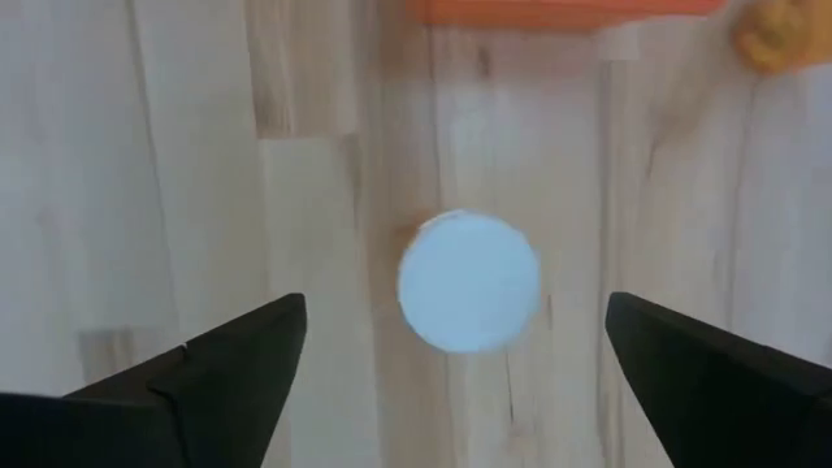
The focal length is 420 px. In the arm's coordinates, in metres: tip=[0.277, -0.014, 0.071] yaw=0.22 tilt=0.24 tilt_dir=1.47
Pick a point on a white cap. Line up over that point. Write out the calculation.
White cap: pixel (469, 268)
Spot straight below the gripper: (444, 288)
Offset right in the image ≈ 0.007 m
Offset up in the image ≈ 0.006 m
Image right, in the arm's axes = (cos(yaw), sin(yaw)) = (cos(0.22), sin(0.22)) = (0.976, 0.218)
Image up, in the arm's axes = (-sin(yaw), cos(yaw)) = (-0.218, 0.976)
Move = offset right · image right + offset up · image up = 0.007 · (0.976, 0.218) + 0.006 · (-0.218, 0.976) = (0.006, 0.007) m
New position = tip + move = (0.277, -0.014) + (0.006, 0.007) = (0.283, -0.007) m
Length of the move = √(0.006² + 0.007²) = 0.009 m
Already lined up (within 0.02 m)? 0.009 < 0.02, so yes
